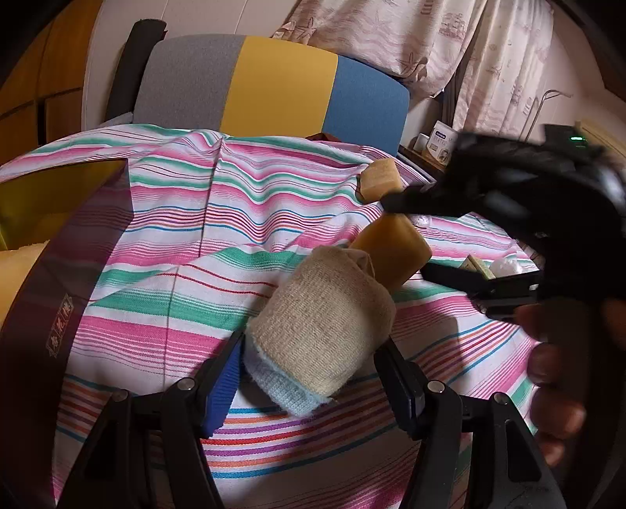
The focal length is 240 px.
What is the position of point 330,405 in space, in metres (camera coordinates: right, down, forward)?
(0.010, 0.066, 0.108)

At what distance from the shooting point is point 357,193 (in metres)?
0.304

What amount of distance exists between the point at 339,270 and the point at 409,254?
68 millimetres

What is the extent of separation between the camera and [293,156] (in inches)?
14.59

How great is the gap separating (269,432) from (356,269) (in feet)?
0.276

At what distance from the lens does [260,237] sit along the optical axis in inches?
7.53

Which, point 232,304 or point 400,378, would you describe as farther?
point 232,304

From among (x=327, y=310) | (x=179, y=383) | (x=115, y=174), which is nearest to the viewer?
(x=179, y=383)

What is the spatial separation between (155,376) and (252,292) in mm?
75

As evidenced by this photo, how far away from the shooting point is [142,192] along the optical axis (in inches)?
7.27

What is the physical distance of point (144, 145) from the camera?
278mm

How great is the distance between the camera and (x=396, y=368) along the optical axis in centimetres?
8.4

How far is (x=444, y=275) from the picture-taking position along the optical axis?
0.162 m

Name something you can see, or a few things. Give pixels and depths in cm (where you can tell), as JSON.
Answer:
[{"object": "dark maroon lid", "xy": [43, 274]}, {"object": "striped cloth", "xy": [196, 251], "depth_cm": 15.1}]

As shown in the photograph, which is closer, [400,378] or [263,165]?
[400,378]

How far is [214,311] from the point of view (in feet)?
0.396

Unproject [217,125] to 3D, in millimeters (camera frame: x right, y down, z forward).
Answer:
(-337, -537, 700)

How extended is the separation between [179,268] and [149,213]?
9.6cm
